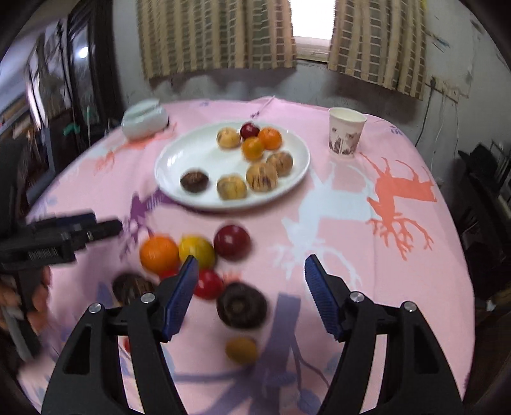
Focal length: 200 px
Do you know how wide the dark red plum is?
My estimate is 4.0 cm.
How much distance lies between the paper cup at (347, 137) and the white oval plate at (179, 160), point to point?
Looks like 30.6 cm.
